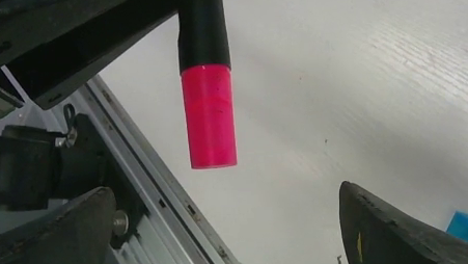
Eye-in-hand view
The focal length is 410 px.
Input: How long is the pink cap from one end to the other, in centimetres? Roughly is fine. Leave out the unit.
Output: 3
